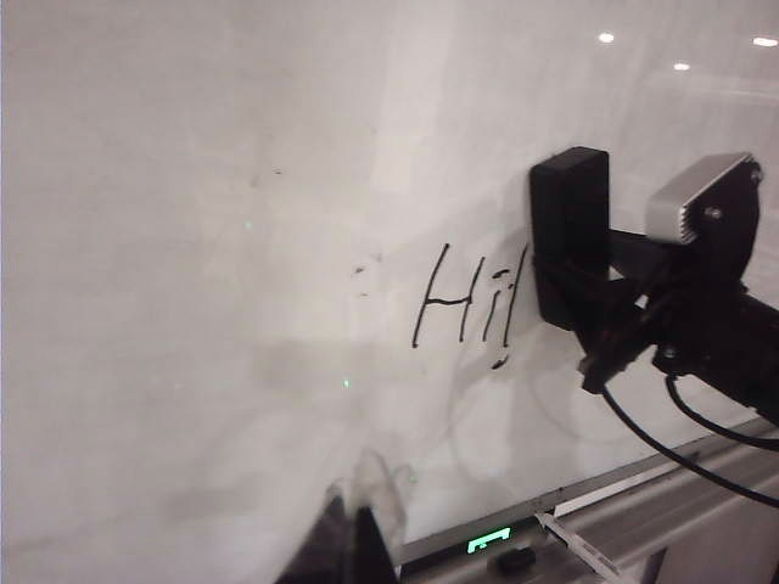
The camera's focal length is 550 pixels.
how far forward must the claw go to be level with the black eraser at pixel [571, 237]
Use inches. Round it.
11 in
How far to the left or right of where the gripper is pointing is the black eraser at pixel [571, 237]? Use inches. Round it.
5 in to the right
